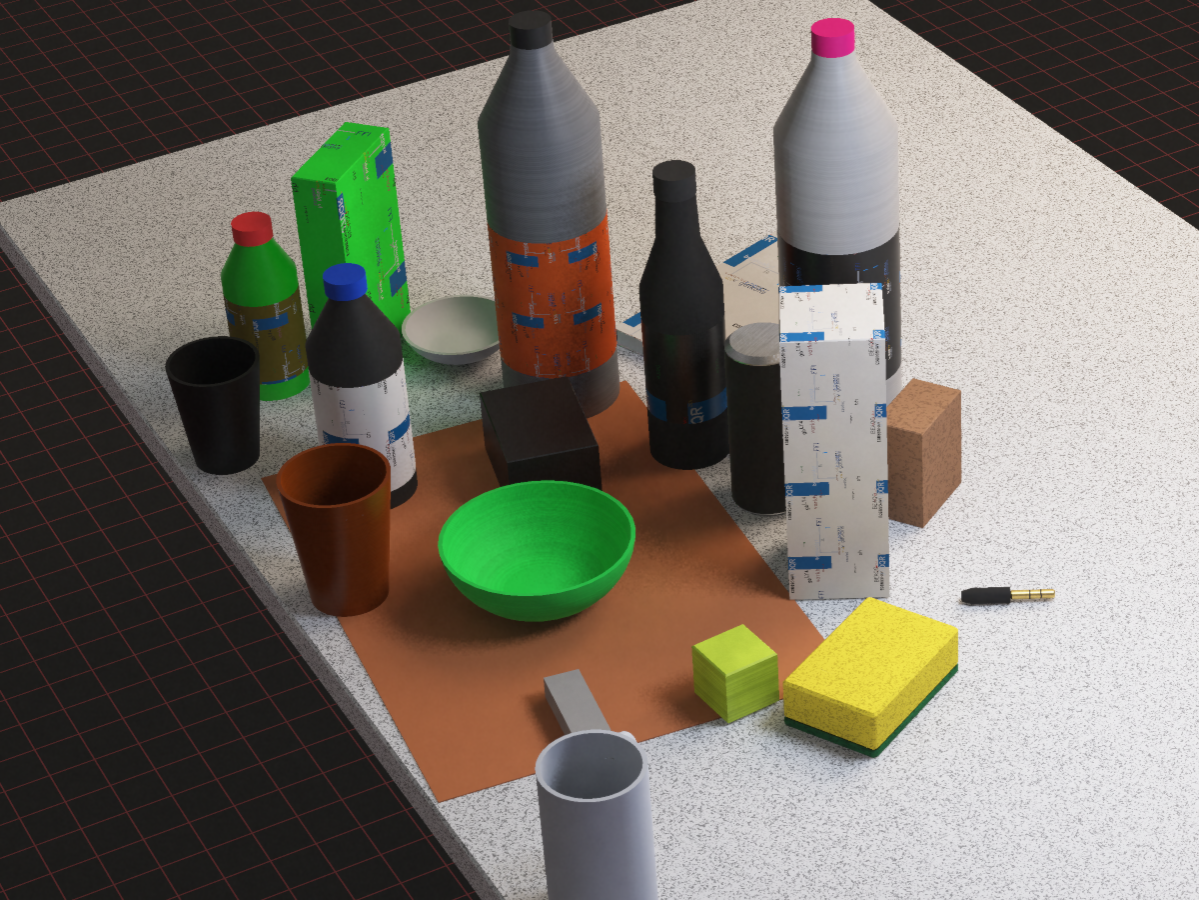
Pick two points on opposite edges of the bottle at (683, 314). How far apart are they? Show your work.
Real size ~ 5.9 cm
Edges: (640, 317), (723, 312)
Size in pixels = sqrt((723 - 640)**2 + (317 - 312)**2) = 83 px
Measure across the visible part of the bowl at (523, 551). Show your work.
Real size ~ 13.3 cm
Edges: (439, 556), (634, 545)
Size in pixels = sqrt((634 - 439)**2 + (556 - 545)**2) = 195 px
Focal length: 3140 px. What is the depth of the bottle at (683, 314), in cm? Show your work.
Distance = focal length * real size / size in pixels = 3140 * 5.9 / 83 = 223.2 cm
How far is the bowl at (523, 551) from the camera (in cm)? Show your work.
Distance = focal length * real size / size in pixels = 3140 * 13.3 / 195 = 214.2 cm
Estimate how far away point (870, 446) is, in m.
2.066
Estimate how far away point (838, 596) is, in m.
2.136
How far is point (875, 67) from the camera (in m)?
2.788
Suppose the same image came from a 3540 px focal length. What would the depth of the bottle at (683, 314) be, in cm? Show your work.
Distance = focal length * real size / size in pixels = 3540 * 5.9 / 83 = 251.6 cm
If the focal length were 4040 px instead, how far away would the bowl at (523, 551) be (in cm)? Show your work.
Distance = focal length * real size / size in pixels = 4040 * 13.3 / 195 = 275.5 cm
